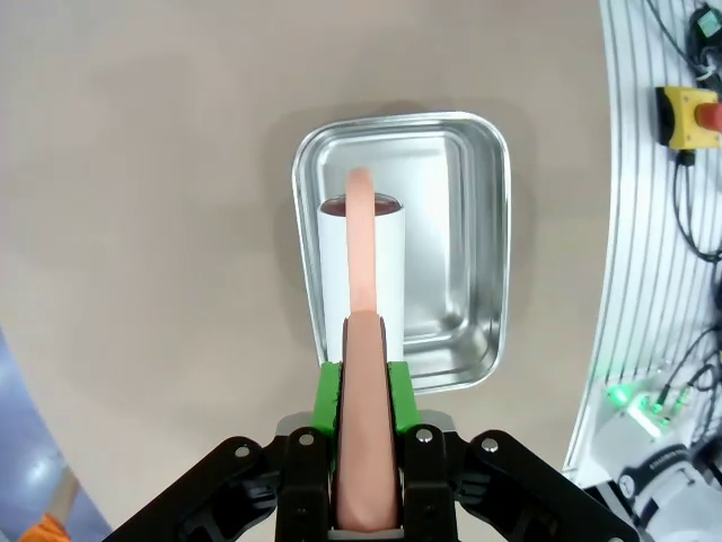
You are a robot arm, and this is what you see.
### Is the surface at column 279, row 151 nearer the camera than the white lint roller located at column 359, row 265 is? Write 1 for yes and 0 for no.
0

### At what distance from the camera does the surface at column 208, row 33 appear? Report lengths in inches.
Approx. 9.4in.

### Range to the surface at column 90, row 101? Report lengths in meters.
Approx. 0.248m.

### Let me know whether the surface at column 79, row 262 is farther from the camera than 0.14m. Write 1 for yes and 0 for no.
1

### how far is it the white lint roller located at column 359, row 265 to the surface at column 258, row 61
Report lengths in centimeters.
Approx. 18.5cm.

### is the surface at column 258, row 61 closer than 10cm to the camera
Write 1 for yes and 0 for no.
0

